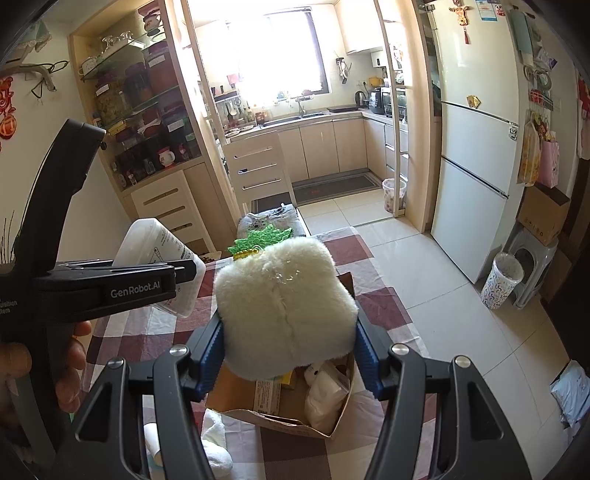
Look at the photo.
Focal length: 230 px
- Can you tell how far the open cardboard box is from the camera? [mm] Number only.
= 305
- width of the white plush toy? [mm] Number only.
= 59
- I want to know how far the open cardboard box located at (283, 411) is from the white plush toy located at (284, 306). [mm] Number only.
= 326
